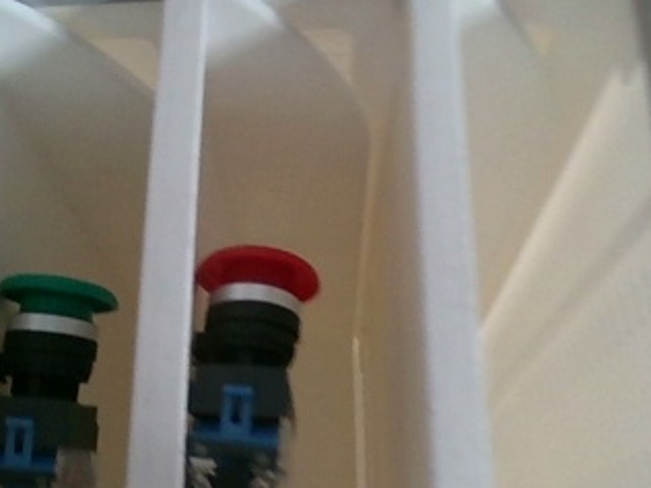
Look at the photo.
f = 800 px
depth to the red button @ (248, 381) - 22.4cm
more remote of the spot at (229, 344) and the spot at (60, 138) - the spot at (60, 138)
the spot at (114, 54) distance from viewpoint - 25.5cm
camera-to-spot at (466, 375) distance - 17.8cm
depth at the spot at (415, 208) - 19.9cm
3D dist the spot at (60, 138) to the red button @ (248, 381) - 12.3cm
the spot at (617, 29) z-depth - 23.8cm
